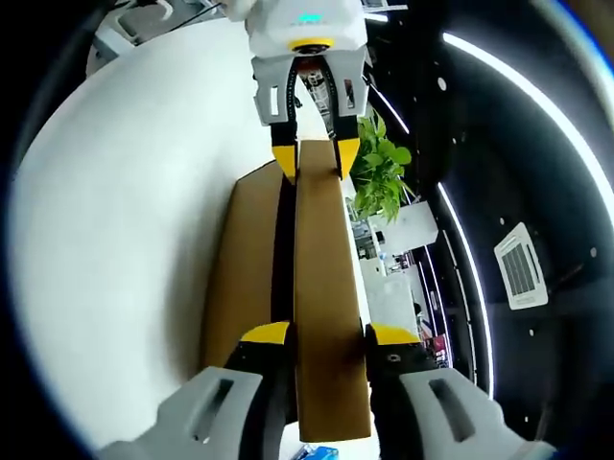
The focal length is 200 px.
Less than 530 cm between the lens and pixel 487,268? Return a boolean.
True

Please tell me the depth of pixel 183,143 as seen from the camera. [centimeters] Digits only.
19.0

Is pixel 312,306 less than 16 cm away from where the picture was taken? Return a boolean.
True

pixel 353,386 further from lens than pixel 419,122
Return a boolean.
False

